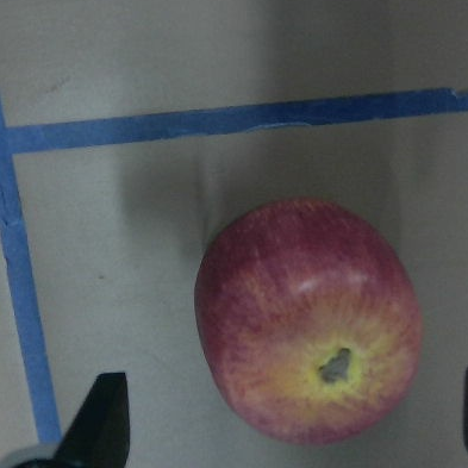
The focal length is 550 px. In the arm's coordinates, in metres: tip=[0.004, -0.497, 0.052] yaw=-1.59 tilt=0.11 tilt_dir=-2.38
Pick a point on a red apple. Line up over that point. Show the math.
Red apple: pixel (309, 316)
Spot straight below the gripper: (290, 373)
Error right in the picture ≈ 0.006 m
Error up in the picture ≈ 0.018 m
Picture right, in the arm's axes = (cos(yaw), sin(yaw)) = (cos(-1.59), sin(-1.59)) = (-0.019, -1.000)
Picture up, in the arm's axes = (-sin(yaw), cos(yaw)) = (1.000, -0.019)
Move = error right × picture right + error up × picture up = 0.006 × (-0.019, -1.000) + 0.018 × (1.000, -0.019) = (0.018, -0.006) m
Target = tip + move = (0.004, -0.497) + (0.018, -0.006) = (0.022, -0.503) m
Distance to move = √(0.018² + (-0.006)²) = 0.019 m
Lined up already (within 0.02 m)? 0.019 < 0.02, so yes
